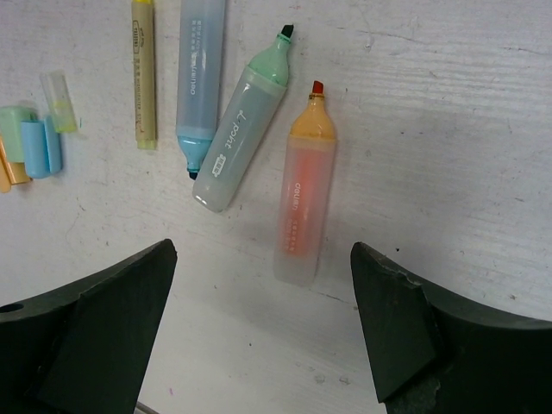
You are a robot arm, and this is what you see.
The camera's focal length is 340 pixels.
**Along the line the hand is pointing, how far ahead of the fingertips does the green highlighter located at [246, 138] lie? Give it in cm.**
The forward distance from the fingertips along the gripper's pointing direction to the green highlighter located at [246, 138] is 5.7 centimetres.

**What's the fingertip-to-target distance if the target is the blue highlighter located at [200, 69]? Give it in cm.**
The distance from the fingertips to the blue highlighter located at [200, 69] is 9.9 centimetres.

**Which side of the fingers is the green highlighter located at [246, 138] on, and how far over? Give it in cm.**
The side-to-side move that centers the gripper on the green highlighter located at [246, 138] is 0.9 centimetres to the left.

**Tell me the distance between the camera and the yellow pen. Give it in cm.**
As far as I can tell, the yellow pen is 19.3 centimetres from the camera.

**Tool tip moves 7 centimetres along its heading. Still short of the orange highlighter located at [306, 198] afterwards? Write 1 for yes and 0 for no.**
0

